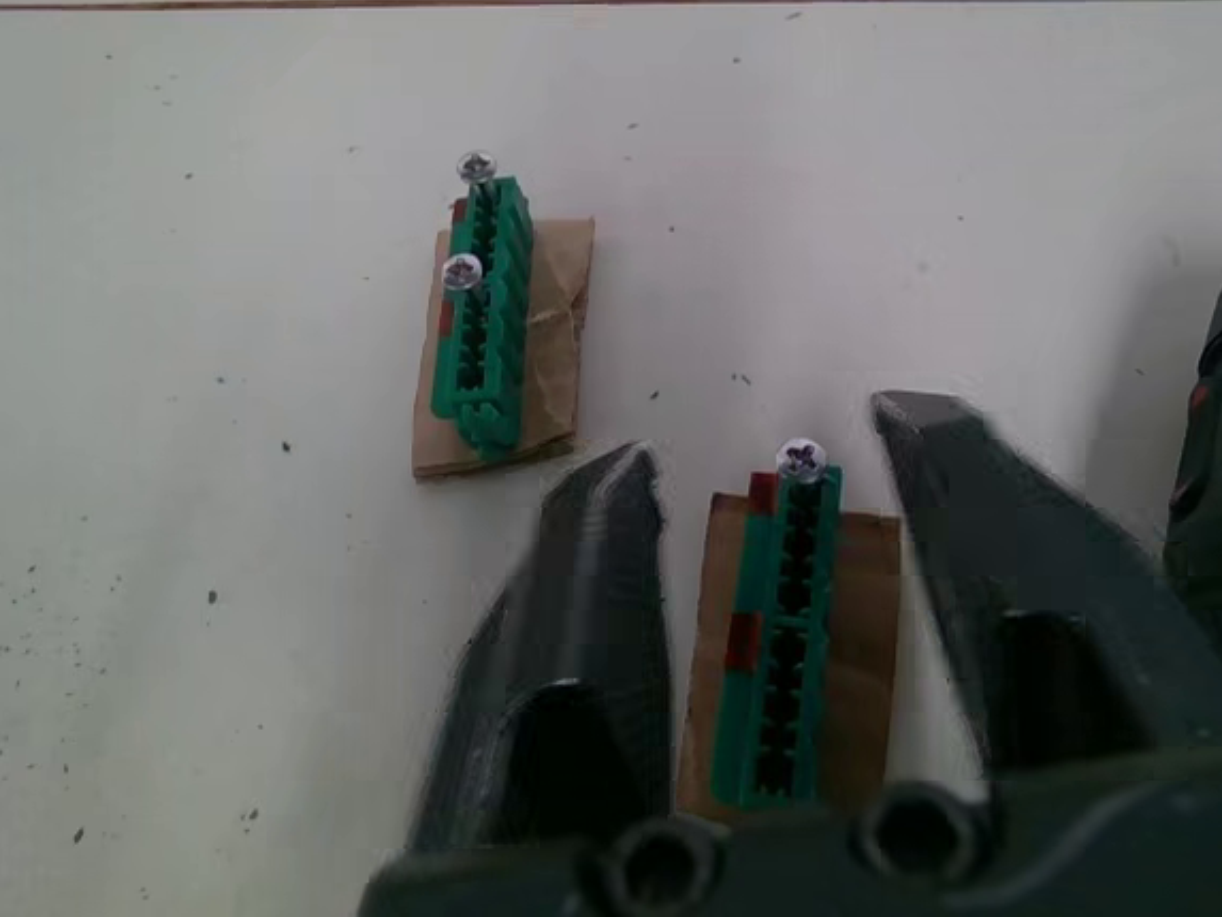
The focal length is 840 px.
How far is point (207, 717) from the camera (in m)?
0.11
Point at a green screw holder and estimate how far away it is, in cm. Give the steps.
Location: (777, 630)
Edge pixels: (730, 631), (828, 641)
Apparent size = √((828 - 730)² + (641 - 631)²) = 99 px
Physical size ≈ 1.2 cm
Depth = focal length · physical size / apparent size = 840 · 1.2 / 99 = 10.2 cm
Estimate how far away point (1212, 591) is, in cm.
9.7
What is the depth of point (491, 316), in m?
0.13
